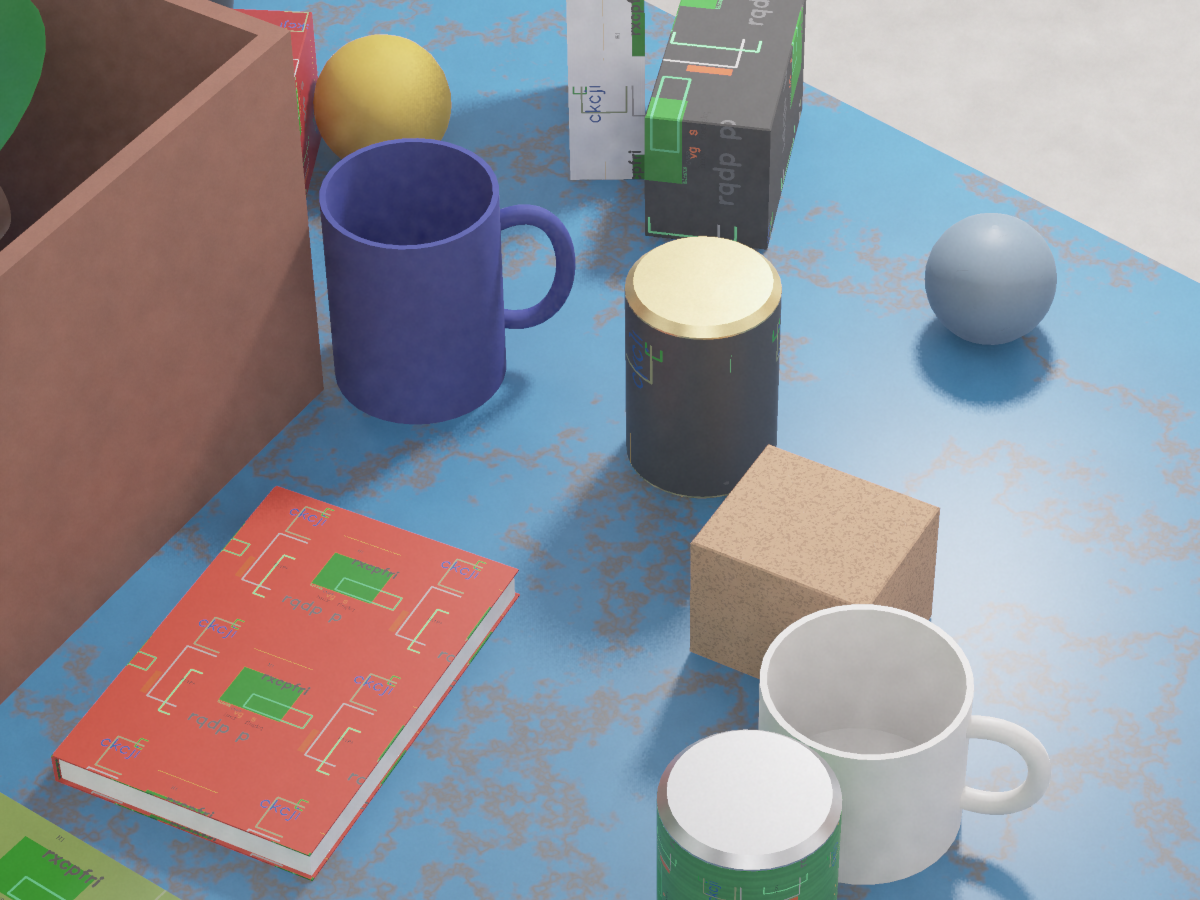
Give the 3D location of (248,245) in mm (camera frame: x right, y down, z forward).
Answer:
(-165, -96, 1526)

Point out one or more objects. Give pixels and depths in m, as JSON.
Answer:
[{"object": "mug", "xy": [886, 707], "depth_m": 1.446}, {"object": "book", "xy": [288, 681], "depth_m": 1.466}]

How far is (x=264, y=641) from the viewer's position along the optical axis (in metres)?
1.485

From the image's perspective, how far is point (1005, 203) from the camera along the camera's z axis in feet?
5.719

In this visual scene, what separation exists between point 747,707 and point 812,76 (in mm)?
1764

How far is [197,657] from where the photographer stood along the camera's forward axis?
147.8 cm

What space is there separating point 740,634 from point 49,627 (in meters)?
0.318

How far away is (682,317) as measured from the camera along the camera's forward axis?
4.943ft

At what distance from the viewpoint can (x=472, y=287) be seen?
1.574m

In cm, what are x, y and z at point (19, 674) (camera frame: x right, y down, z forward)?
(-26.6, 10.3, 148.6)

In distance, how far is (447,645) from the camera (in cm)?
148.1

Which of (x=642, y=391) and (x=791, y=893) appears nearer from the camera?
(x=791, y=893)

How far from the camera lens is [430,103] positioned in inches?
68.06

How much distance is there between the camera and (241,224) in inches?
59.60

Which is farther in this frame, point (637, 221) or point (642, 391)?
point (637, 221)

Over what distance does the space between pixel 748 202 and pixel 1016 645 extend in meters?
0.316

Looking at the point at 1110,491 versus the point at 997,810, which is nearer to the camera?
the point at 997,810

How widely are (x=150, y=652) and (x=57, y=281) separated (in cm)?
18.6
